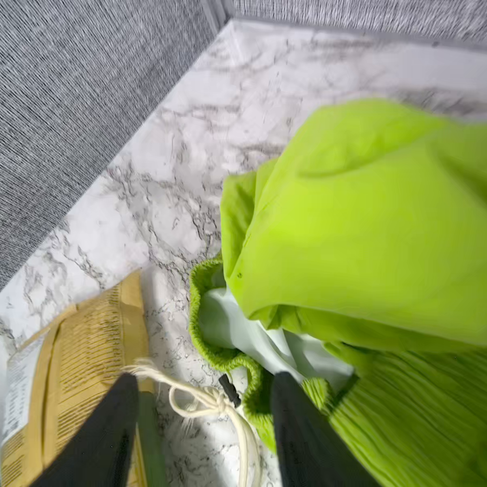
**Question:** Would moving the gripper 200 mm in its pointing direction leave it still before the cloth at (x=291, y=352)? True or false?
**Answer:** False.

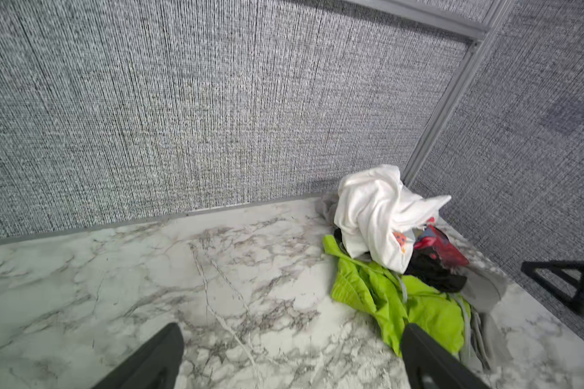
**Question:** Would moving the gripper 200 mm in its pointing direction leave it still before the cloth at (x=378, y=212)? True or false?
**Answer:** True.

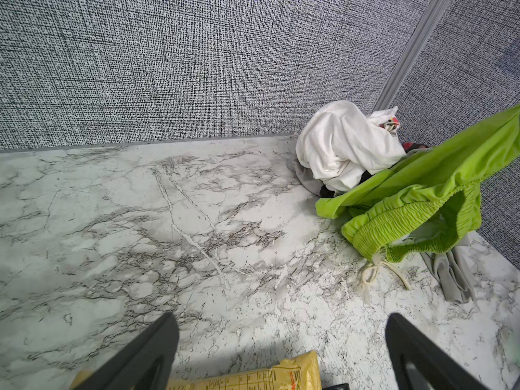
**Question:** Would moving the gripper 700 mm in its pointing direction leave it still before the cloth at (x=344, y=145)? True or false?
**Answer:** False.

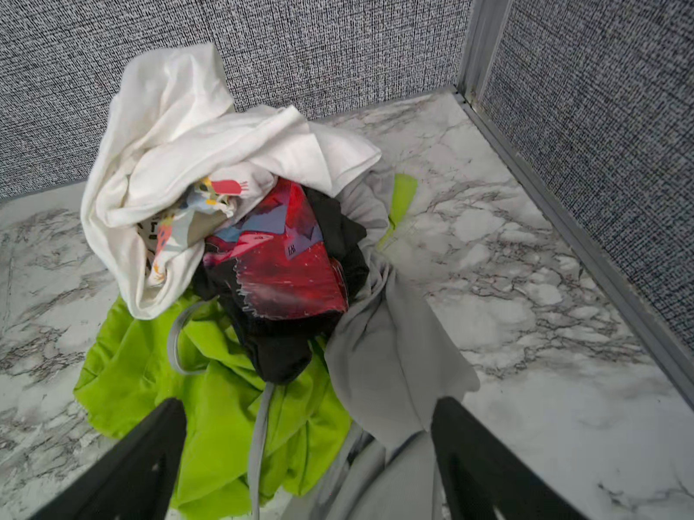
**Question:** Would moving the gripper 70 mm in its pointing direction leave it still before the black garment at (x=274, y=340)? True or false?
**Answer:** True.

